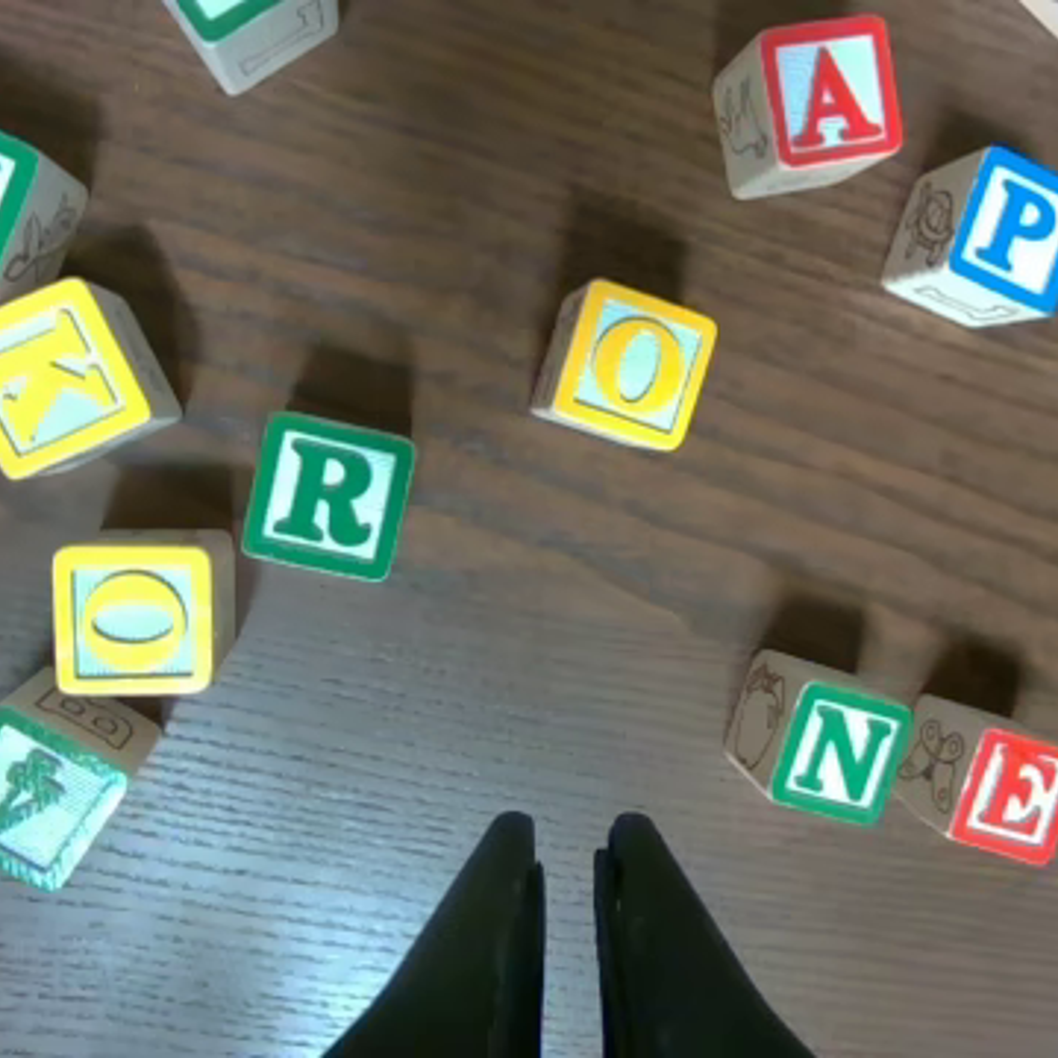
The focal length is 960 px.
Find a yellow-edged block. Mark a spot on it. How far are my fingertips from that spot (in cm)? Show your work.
Where the fingertips would meet: pixel (552, 868), depth: about 9.5 cm
Yellow-edged block: pixel (48, 362), depth: about 18.0 cm
Ahead = object depth - fingertip depth = 18.0 - 9.5 = 8.5 cm
Right of the fingertips: about -9.7 cm
Down from the fingertips: about -6.5 cm
Total distance = sqrt(ahead^2 + right^2 + down^2) = sqrt(8.5^2 + (-9.7)^2 + (-6.5)^2) = 14.4 cm
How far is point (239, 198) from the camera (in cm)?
21.1
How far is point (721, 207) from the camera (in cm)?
23.2
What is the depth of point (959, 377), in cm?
24.8
